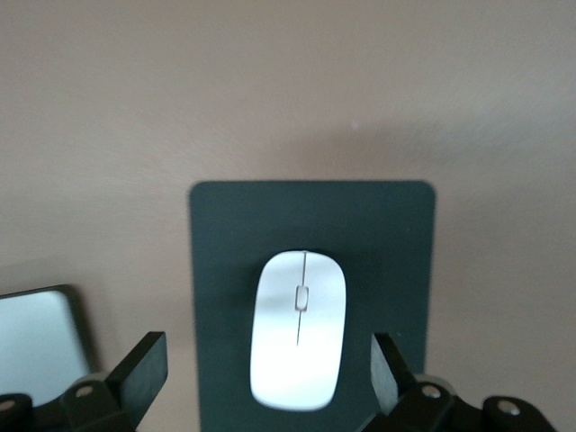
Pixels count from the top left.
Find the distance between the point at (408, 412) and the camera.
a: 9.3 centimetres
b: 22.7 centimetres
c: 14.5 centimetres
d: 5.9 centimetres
a
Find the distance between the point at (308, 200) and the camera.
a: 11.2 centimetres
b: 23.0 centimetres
b
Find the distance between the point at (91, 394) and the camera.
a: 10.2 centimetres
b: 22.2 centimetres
a
